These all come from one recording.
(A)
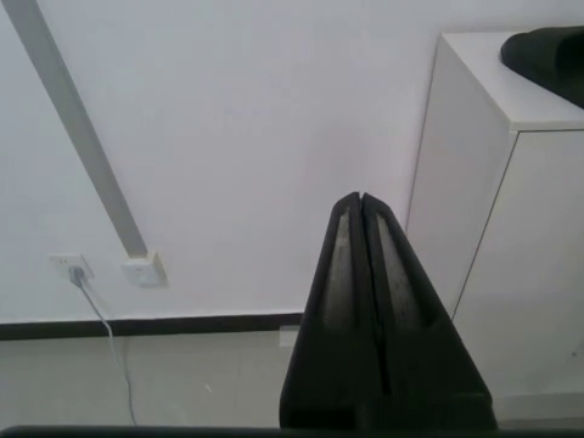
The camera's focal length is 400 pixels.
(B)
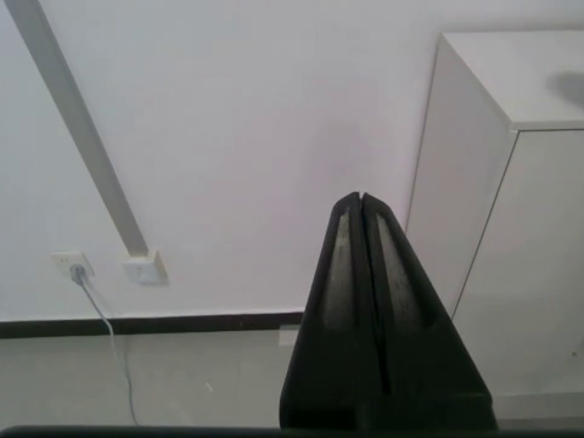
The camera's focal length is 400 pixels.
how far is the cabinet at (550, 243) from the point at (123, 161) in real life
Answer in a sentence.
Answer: They're about 677 mm apart.
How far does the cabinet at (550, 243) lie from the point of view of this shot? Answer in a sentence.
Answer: That's 455 mm.
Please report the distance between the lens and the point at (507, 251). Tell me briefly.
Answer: Estimated at 462 mm.
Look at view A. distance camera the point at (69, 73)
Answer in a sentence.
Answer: The depth is 629 mm.
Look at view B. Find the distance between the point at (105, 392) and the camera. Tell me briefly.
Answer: Roughly 1000 mm.
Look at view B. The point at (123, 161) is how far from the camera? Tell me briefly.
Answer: Approximately 733 mm.
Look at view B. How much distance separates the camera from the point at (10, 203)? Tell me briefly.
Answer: 812 mm, roughly.
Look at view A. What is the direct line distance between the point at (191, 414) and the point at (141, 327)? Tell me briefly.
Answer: About 262 mm.
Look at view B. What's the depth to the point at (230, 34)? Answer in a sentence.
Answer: That's 583 mm.
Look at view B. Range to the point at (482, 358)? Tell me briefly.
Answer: Maybe 654 mm.
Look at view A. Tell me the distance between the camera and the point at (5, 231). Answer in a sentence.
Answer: I'd say 859 mm.
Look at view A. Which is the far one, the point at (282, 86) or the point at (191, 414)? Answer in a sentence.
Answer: My answer is the point at (191, 414).
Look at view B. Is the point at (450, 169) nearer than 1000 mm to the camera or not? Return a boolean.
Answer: True
